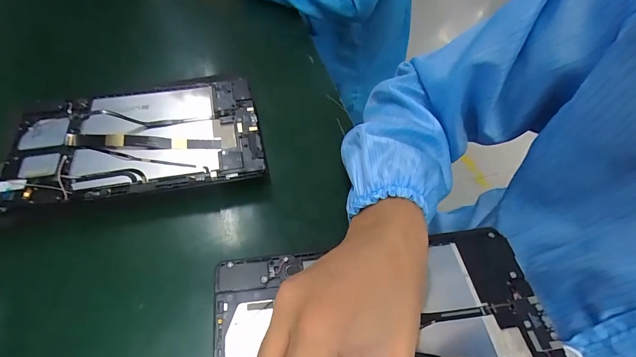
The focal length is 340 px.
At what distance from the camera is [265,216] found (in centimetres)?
31.8

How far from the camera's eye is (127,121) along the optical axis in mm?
340

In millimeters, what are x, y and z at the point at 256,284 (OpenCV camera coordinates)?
(-47, 80, 256)

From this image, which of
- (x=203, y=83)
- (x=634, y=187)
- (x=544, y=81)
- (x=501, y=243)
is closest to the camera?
(x=634, y=187)

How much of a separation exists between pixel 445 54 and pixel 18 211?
40.0 centimetres

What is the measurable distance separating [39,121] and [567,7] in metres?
0.48

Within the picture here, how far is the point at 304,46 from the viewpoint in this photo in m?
0.57

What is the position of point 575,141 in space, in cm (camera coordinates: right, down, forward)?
(18.2, -2.6, 24.5)

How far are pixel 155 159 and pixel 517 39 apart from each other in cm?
32.8

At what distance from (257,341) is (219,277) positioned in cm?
5.4

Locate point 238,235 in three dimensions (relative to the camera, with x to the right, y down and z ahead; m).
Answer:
(-0.072, 0.052, 0.306)

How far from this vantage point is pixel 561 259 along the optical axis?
0.26 metres

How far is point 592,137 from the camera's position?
0.775ft

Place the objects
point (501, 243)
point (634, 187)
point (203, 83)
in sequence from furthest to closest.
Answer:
point (203, 83)
point (501, 243)
point (634, 187)

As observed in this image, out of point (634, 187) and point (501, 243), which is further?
point (501, 243)

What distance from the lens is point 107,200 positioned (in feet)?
0.96

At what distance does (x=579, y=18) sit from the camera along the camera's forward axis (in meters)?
0.24

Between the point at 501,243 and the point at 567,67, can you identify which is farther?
the point at 501,243

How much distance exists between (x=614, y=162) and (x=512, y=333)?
136mm

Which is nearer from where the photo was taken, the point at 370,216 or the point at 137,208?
the point at 370,216

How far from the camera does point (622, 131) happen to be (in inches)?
8.81

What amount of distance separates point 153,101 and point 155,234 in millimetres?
161

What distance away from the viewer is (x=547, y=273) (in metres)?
0.27
